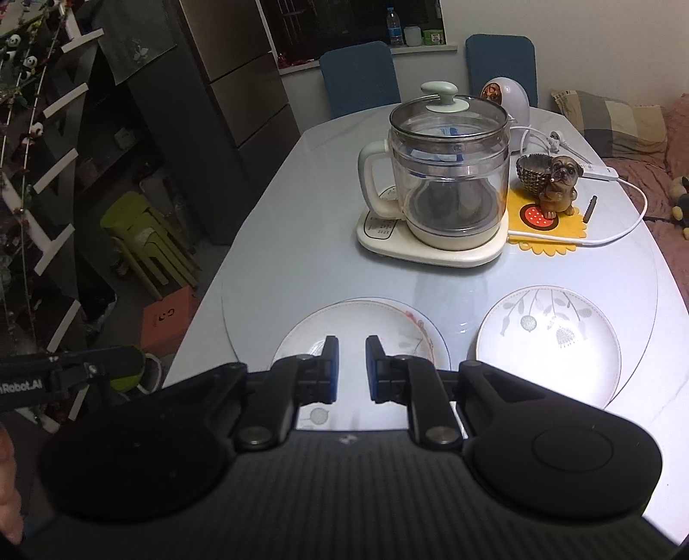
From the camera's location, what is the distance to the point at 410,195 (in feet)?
1.329

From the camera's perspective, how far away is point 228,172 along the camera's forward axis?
148.0cm

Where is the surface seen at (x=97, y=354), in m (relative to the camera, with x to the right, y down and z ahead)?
(-0.145, 0.053, 0.137)

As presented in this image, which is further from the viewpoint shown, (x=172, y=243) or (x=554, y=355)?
(x=172, y=243)

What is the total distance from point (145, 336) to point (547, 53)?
2582mm

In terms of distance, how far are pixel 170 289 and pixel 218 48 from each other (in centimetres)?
130.2

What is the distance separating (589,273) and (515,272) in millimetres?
126

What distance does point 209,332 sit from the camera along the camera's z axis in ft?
1.629

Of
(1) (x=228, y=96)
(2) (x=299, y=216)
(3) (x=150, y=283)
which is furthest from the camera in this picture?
(3) (x=150, y=283)

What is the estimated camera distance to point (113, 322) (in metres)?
1.635

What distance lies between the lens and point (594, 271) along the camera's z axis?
0.380 meters

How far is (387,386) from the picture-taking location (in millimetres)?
98

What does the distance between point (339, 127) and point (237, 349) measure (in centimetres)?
77.4

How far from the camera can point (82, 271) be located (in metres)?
1.480

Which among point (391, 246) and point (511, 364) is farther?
point (391, 246)

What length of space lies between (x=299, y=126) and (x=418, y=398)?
196.7cm

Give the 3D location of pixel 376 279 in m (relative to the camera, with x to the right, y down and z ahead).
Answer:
(0.040, 0.024, 0.470)

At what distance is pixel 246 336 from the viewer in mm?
451

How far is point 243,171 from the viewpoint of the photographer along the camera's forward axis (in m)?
1.445

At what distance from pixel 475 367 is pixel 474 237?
351 mm

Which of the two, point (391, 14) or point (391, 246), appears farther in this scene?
point (391, 14)

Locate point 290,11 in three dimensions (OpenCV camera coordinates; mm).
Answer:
(-329, -1403, 1352)

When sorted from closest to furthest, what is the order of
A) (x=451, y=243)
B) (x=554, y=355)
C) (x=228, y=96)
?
(x=554, y=355), (x=451, y=243), (x=228, y=96)
